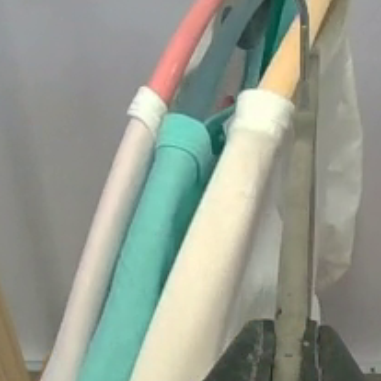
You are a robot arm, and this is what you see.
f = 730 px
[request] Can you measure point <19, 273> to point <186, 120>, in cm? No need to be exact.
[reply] about 56 cm
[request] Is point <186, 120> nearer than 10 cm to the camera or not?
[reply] nope
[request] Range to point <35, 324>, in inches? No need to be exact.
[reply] about 33 in
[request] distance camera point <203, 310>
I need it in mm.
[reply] about 199 mm
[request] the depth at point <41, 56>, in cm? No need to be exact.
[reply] about 65 cm
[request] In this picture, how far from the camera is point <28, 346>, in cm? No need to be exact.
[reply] about 85 cm
